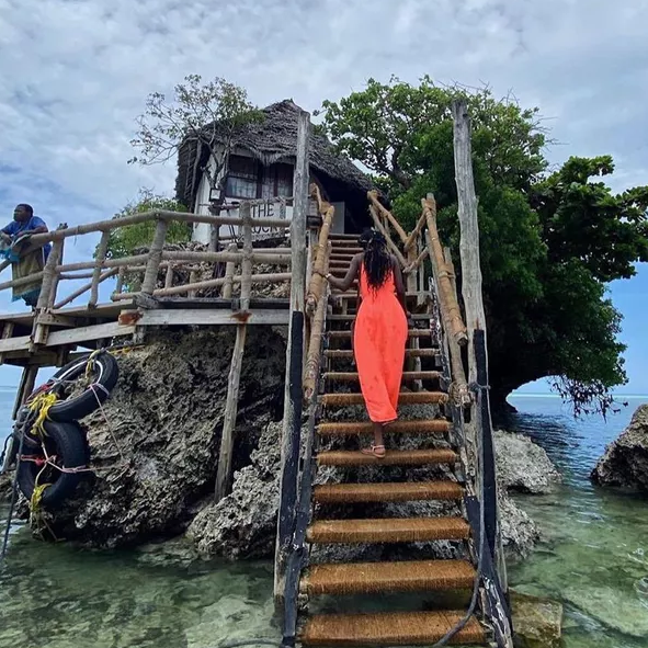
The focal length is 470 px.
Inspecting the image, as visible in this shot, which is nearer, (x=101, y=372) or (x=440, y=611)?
(x=440, y=611)

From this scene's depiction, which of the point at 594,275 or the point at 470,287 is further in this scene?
the point at 594,275

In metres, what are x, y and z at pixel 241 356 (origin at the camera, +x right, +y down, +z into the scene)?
(-1.17, 0.49, 6.88)

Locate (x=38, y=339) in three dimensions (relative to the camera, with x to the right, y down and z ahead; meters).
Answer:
(-4.24, 0.25, 7.33)

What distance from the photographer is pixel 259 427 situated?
722 cm

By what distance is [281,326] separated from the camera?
7573mm

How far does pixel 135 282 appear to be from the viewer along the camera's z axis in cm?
1152

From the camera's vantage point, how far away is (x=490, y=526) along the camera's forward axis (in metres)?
3.53

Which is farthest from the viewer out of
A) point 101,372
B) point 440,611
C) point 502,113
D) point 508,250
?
point 502,113

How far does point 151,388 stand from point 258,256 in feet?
8.40

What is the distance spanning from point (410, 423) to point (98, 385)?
411 cm

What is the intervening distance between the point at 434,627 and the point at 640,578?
323cm

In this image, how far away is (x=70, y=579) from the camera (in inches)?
204

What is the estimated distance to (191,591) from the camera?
188 inches

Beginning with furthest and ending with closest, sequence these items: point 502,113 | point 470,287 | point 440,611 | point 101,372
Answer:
point 502,113 → point 101,372 → point 470,287 → point 440,611

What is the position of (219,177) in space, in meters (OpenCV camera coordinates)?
(-3.12, -4.40, 14.97)

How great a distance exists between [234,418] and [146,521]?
5.73ft

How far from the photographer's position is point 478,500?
12.0 feet

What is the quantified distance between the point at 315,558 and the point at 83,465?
3.29 m

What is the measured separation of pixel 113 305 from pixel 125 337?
1.10 m

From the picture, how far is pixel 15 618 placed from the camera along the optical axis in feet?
14.2

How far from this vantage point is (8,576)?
17.7 ft

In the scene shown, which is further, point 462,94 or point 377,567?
point 462,94
